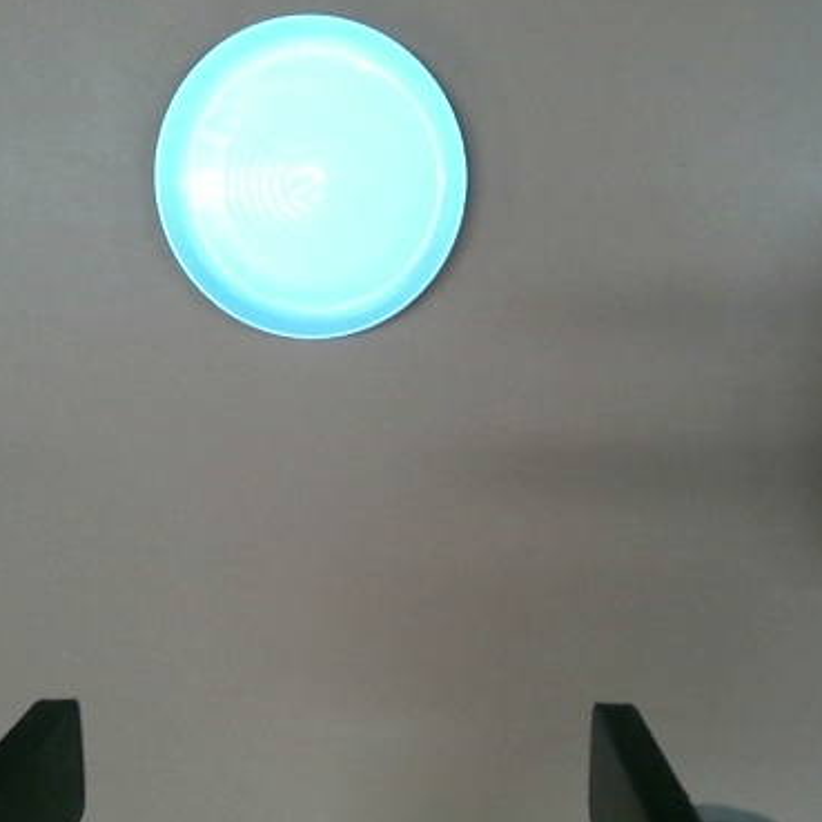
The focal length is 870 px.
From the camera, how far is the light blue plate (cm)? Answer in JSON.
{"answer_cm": 51.9}

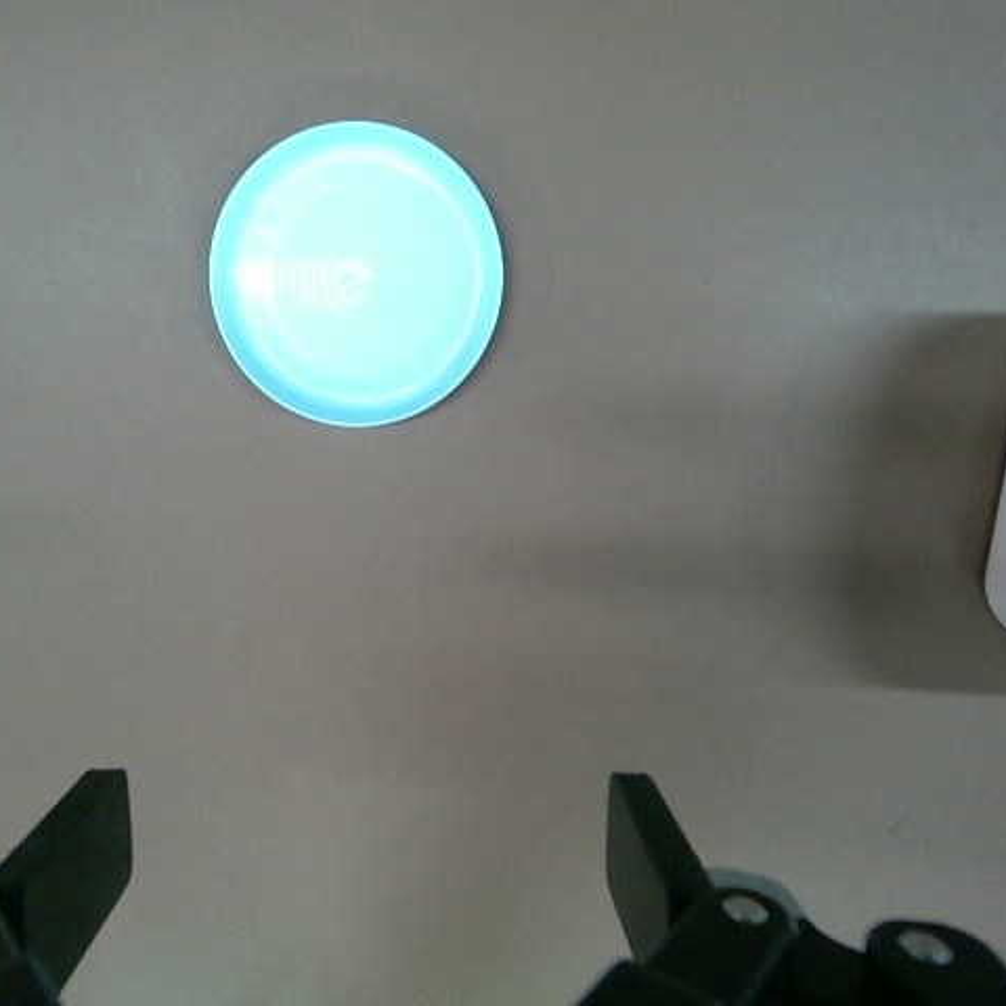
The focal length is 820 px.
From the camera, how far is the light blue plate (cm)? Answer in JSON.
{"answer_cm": 52.0}

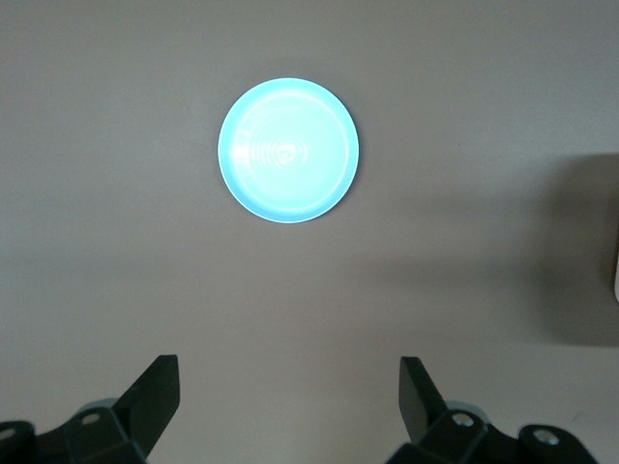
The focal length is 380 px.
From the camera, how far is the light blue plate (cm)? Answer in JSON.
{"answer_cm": 49.9}

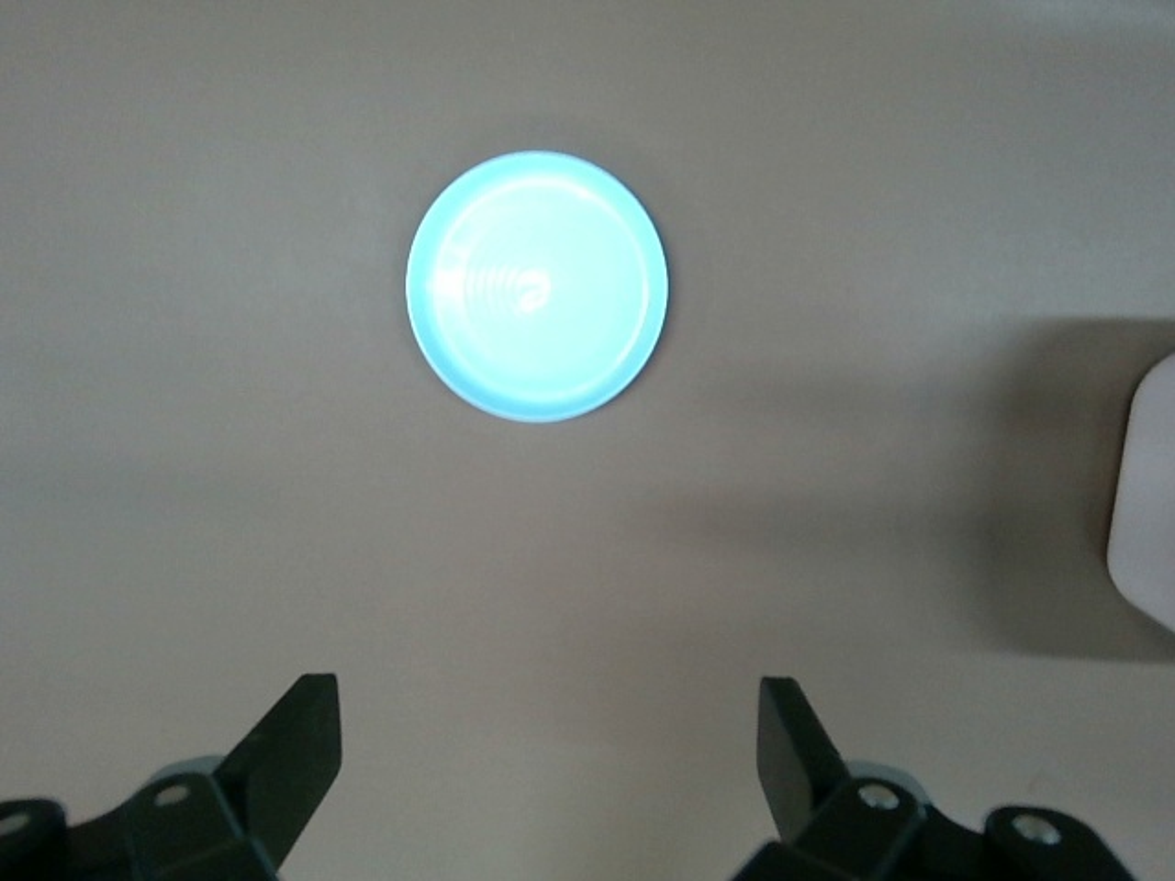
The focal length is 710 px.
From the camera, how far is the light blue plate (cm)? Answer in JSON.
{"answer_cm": 51.1}

